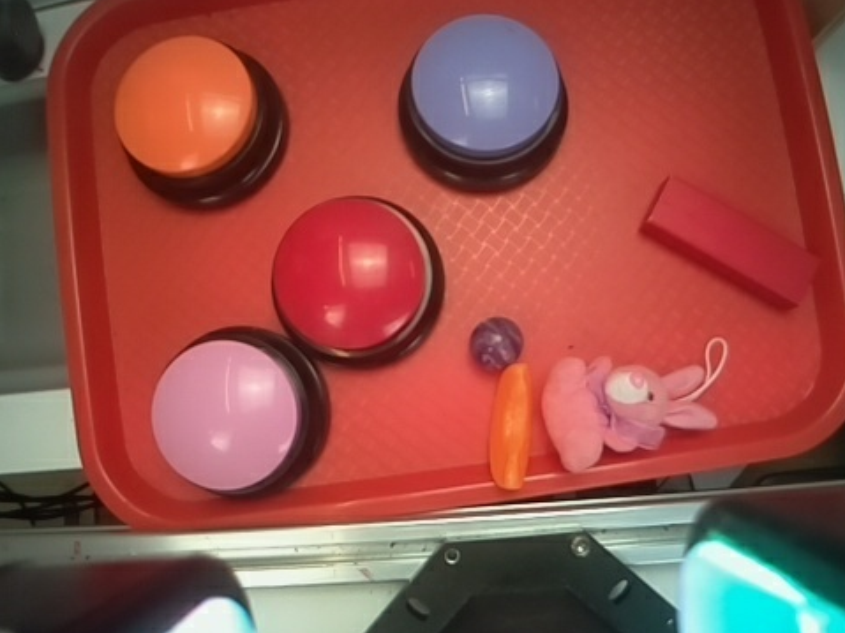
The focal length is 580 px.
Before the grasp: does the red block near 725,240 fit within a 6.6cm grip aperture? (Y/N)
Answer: Y.
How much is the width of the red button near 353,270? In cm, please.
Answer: 7.5cm.
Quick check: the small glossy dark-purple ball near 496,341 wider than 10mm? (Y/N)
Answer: Y.
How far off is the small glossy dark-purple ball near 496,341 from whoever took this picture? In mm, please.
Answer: 276mm.
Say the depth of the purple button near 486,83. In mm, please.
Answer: 263mm.
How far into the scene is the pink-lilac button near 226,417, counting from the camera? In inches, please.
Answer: 10.4in.
